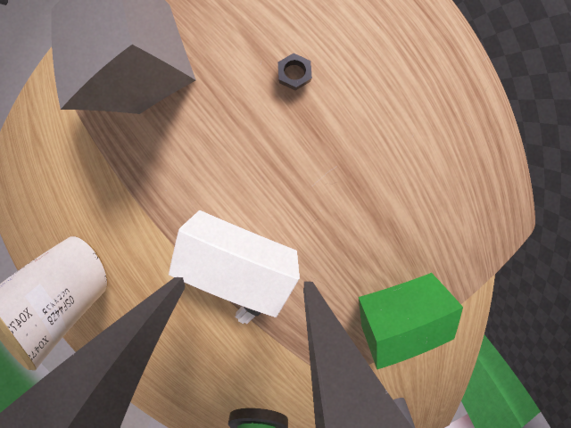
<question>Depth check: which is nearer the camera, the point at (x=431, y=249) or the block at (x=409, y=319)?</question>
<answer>The block at (x=409, y=319).</answer>
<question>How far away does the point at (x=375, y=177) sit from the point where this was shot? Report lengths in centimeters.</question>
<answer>~14.7 cm.</answer>
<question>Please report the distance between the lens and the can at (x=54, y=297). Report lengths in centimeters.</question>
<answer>~10.4 cm.</answer>
